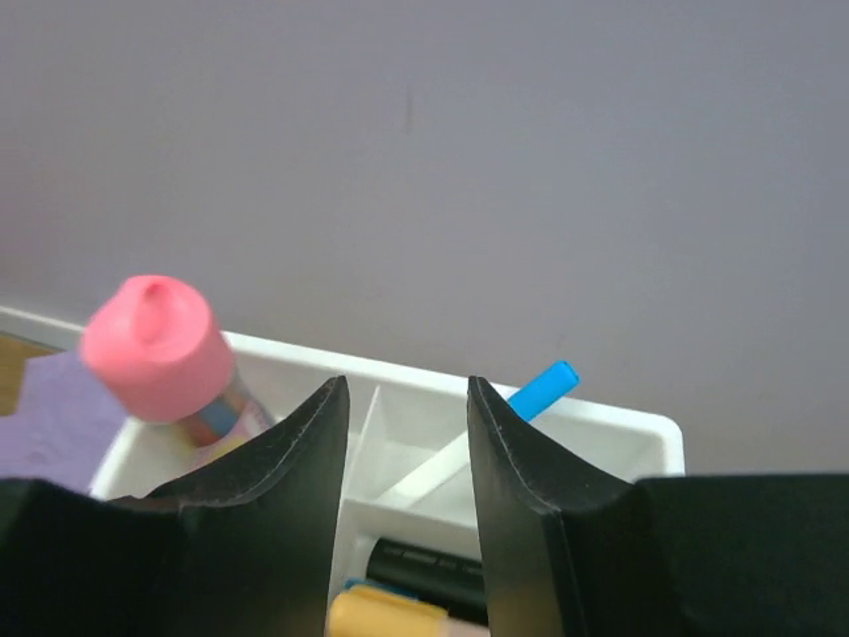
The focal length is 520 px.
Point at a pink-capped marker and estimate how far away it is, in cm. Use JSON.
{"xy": [154, 345], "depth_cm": 16.0}
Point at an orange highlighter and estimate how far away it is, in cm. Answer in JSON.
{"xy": [364, 611], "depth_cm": 19.4}
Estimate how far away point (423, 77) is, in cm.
23.8
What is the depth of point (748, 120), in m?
0.210
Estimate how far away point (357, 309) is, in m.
0.393
